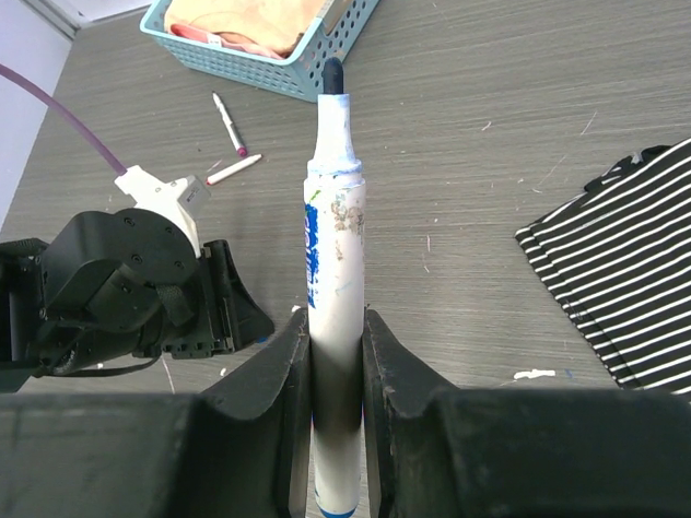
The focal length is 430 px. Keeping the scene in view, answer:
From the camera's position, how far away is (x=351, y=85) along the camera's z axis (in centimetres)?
52.2

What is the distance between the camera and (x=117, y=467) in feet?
0.100

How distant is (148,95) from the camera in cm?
67.0

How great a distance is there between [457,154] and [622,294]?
199 millimetres

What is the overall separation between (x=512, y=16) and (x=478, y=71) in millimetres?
74

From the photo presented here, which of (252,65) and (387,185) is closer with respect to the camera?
(387,185)

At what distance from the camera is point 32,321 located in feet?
0.821

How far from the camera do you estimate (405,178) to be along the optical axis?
45.5cm

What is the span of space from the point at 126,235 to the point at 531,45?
435 mm

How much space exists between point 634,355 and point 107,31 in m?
0.940

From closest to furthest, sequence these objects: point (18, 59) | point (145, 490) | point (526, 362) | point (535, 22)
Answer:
point (145, 490) < point (526, 362) < point (535, 22) < point (18, 59)

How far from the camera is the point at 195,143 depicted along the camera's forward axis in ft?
1.945

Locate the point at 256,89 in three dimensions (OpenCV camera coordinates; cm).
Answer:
(-12.1, -23.1, 58.3)

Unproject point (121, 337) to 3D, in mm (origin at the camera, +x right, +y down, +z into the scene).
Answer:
(-155, 54, 294)

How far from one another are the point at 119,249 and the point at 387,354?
0.650ft

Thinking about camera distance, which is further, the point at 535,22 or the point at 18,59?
the point at 18,59

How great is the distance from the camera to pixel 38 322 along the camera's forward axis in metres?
0.245

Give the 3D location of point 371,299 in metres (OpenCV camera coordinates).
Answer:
(0.025, 0.041, 0.426)

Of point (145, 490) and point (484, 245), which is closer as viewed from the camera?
point (145, 490)

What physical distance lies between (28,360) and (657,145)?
0.499 metres

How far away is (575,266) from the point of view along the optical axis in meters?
0.361

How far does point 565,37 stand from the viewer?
439mm

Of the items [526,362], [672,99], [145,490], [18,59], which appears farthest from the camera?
[18,59]
